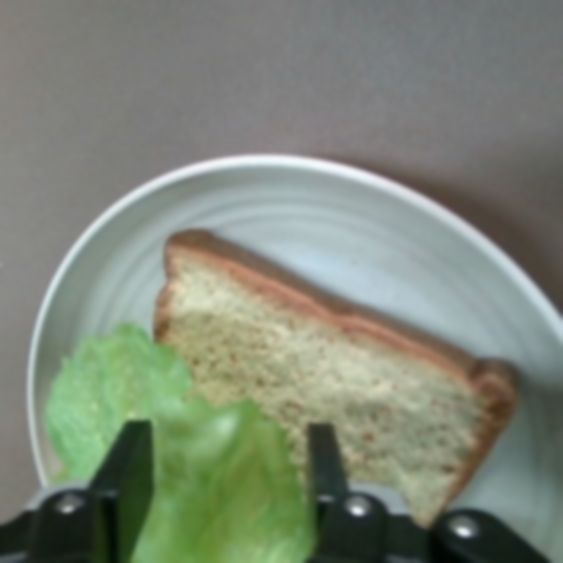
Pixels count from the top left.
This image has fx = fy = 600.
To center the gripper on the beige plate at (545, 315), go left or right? Right
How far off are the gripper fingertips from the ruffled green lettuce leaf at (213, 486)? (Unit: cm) ~1.4 cm
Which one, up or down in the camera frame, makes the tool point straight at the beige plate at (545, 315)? Up
